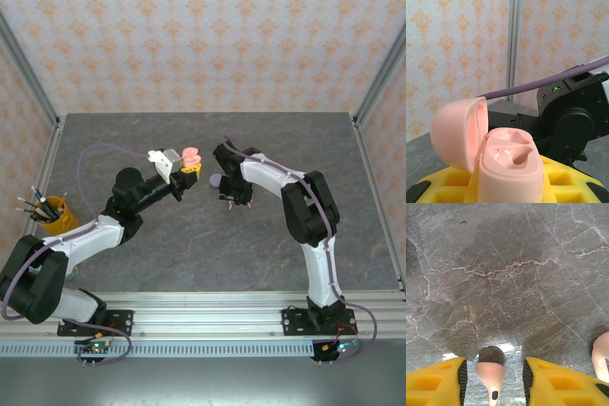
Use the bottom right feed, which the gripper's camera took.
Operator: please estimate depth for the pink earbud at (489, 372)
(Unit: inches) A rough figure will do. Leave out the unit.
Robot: 3
